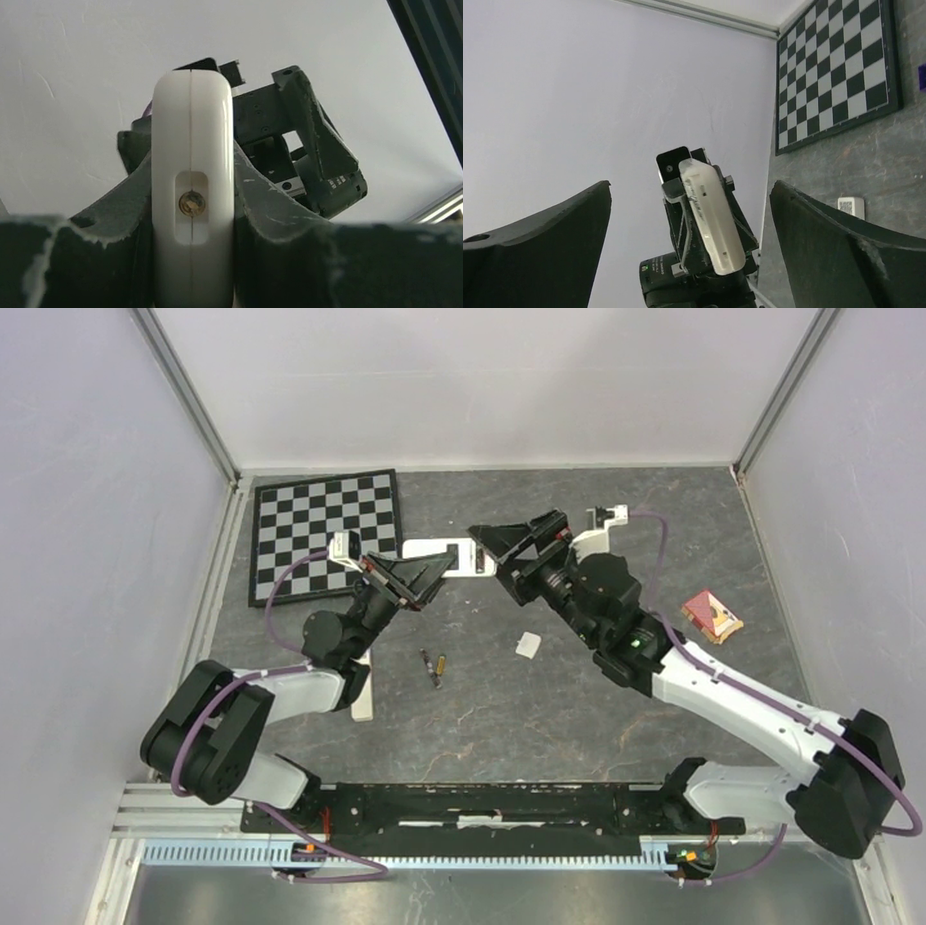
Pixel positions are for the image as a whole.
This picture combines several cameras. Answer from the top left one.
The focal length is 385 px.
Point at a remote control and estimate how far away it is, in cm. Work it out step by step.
Pixel: (192, 124)
Edge pixels: (151, 189), (234, 189)
Size in pixels = 234 - 151 = 83 px
True size ~ 1.6 cm
Distance from the camera = focal length * true size / size in pixels = 385 * 1.6 / 83 = 7.4 cm
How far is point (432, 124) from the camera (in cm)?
92.4
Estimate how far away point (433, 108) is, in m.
0.924
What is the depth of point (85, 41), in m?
0.768
